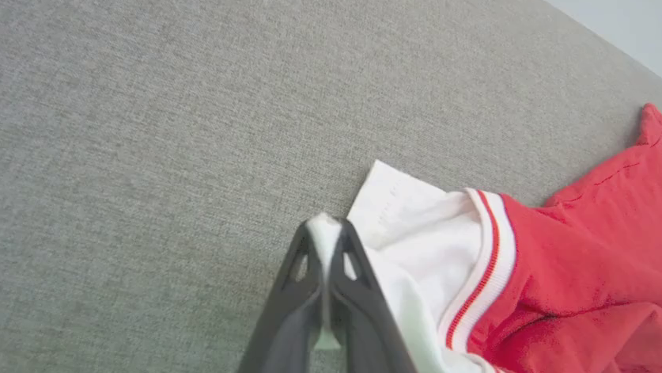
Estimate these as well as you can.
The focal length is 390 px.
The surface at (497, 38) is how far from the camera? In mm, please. 281 millimeters
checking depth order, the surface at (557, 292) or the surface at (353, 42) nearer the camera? the surface at (557, 292)
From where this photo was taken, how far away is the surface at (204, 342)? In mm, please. 124 millimeters
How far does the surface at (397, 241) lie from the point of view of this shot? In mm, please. 155 millimeters
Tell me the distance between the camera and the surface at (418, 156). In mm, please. 193 millimeters
